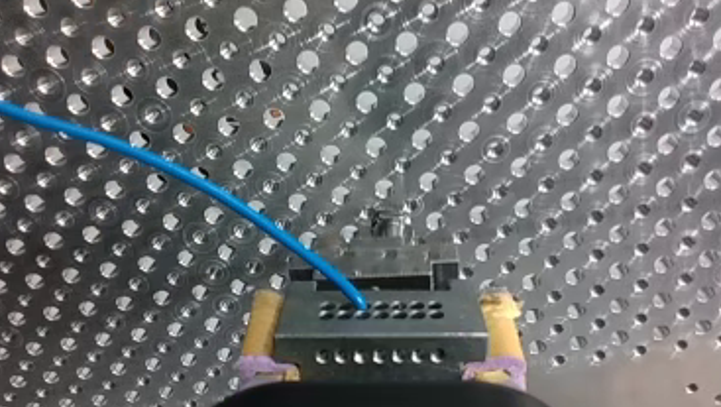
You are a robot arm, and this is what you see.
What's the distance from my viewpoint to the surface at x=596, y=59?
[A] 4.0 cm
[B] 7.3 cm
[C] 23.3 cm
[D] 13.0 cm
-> [C]
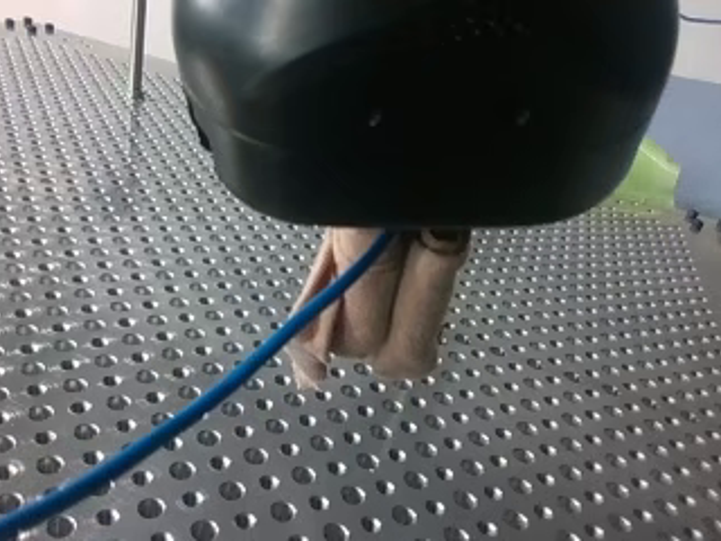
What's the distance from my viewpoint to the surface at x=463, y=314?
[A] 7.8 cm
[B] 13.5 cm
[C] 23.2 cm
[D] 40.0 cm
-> [D]
